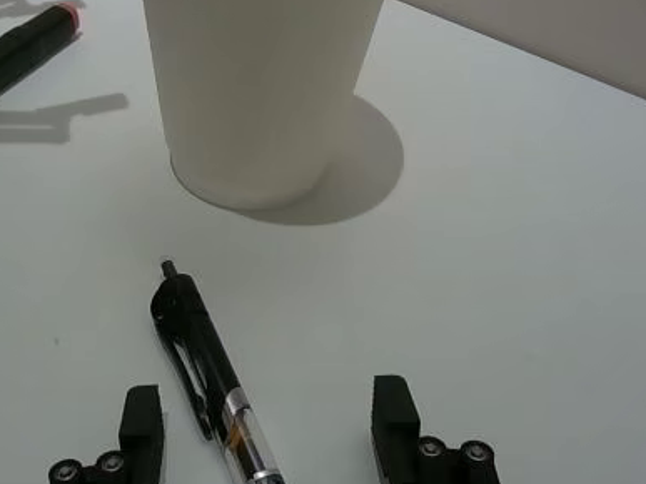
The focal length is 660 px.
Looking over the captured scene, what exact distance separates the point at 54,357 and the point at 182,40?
10.5cm

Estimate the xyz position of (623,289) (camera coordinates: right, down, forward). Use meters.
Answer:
(0.109, 0.017, 0.253)

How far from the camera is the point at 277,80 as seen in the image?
0.193m

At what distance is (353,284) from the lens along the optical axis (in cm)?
23.7

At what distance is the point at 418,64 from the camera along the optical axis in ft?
1.072

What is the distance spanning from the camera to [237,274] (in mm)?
232

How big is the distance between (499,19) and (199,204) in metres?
0.197

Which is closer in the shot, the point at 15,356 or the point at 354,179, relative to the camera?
the point at 15,356

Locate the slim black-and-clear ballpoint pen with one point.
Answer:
[207,374]

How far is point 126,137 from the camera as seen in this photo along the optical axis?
0.268 meters

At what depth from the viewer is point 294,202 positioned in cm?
25.7

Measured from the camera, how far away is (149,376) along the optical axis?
201 mm

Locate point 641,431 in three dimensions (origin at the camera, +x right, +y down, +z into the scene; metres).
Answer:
(0.099, 0.059, 0.219)

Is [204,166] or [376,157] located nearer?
[204,166]

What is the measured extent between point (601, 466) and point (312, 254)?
0.113m

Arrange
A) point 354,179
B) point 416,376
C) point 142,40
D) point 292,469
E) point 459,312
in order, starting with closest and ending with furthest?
1. point 292,469
2. point 416,376
3. point 459,312
4. point 354,179
5. point 142,40

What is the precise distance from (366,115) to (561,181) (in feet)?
0.283

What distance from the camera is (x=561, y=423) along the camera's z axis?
0.216m
